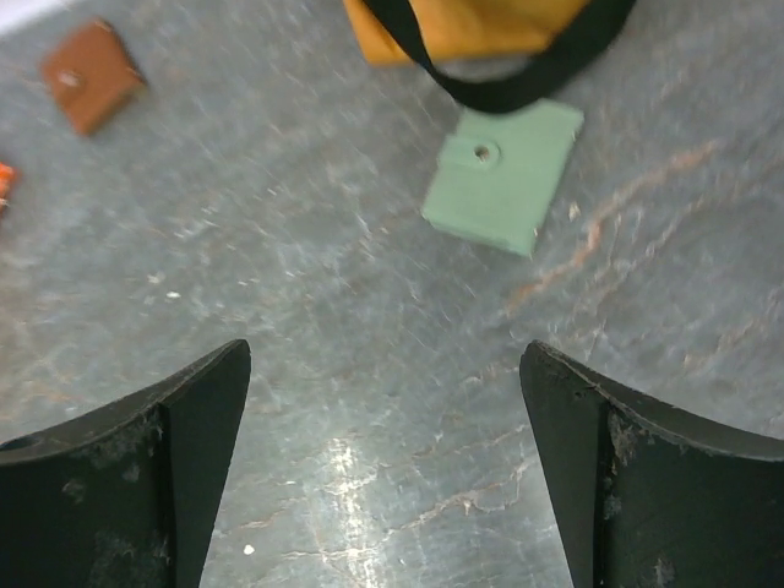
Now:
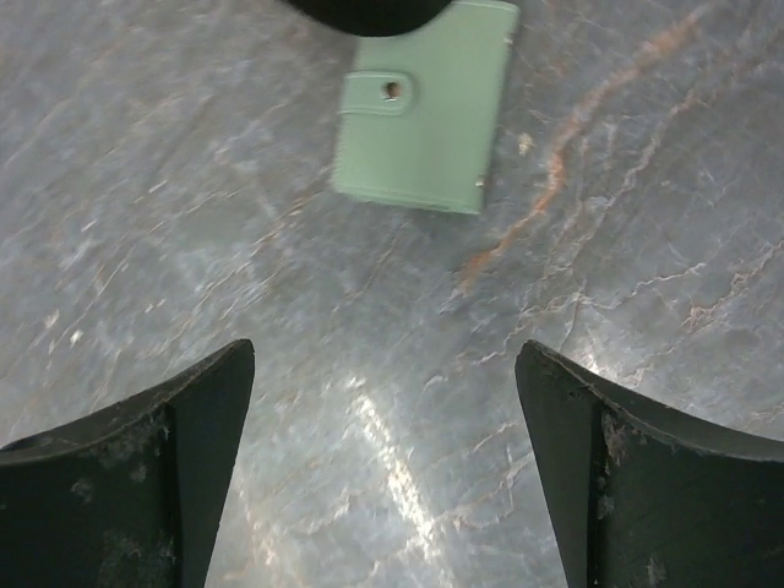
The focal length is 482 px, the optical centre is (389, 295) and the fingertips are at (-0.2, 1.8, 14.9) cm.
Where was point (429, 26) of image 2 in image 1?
[518, 117]
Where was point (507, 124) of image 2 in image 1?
[563, 194]
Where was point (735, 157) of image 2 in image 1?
[731, 248]
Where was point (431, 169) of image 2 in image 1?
[500, 215]
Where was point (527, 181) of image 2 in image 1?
[571, 239]
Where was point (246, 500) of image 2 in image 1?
[286, 457]
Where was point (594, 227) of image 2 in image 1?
[618, 281]
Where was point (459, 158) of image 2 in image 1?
[523, 211]
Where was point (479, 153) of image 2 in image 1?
[539, 209]
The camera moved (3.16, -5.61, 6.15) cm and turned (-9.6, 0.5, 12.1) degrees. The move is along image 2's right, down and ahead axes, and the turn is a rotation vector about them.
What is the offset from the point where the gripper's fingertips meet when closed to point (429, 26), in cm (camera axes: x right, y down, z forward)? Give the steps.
Same point in image 1: (518, 117)
Lens distortion: small
With the camera's turn undone = (518, 117) rotated by (9.6, -0.5, -12.1) degrees = (472, -6)
Parallax in x = 472 - 429 = 43 px
Pixels from centre = 472 - 389 = 83 px
Depth = (focal length * move right - pixels from centre * move ahead) / parallax = (482 * 3.16 - 83 * 6.15) / 43 = (1523.12 - 510.45) / 43 = 1012.67 / 43 = 23.6 cm
Right of the camera: about 1.9 cm
Down from the camera: about -13.4 cm
From the fingertips = (right, down, depth) - fingertips = (1.9, -13.4, 23.6) - (-0.2, 1.8, 14.9) = (2.1, -15.2, 8.7) cm
If I closed now, would that point be between the fingertips? no
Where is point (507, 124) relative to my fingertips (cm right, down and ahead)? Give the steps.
Same point in image 1: (563, 194)
Lens distortion: small
With the camera's turn undone = (563, 194) rotated by (9.6, -0.5, -12.1) degrees = (533, 70)
Parallax in y = 70 - 124 = -54 px
Pixels from centre = 70 - 295 = -225 px
Depth = (focal length * move down - pixels from centre * move ahead) / parallax = (482 * (-5.61) - (-225) * 6.15) / (-54) = (-2704.02 - (-1383.75)) / (-54) = -1320.27 / (-54) = 24.4 cm
Right of the camera = (x - centre x) * depth / focal length = (507 - 389) * 24.4 / 482 = 6.0 cm
Down from the camera = (y - centre y) * depth / focal length = (124 - 295) * 24.4 / 482 = -8.7 cm
From the fingertips = (right, down, depth) - fingertips = (6.0, -8.7, 24.4) - (-0.2, 1.8, 14.9) = (6.2, -10.5, 9.5) cm
If I closed now, would that point be between the fingertips? no
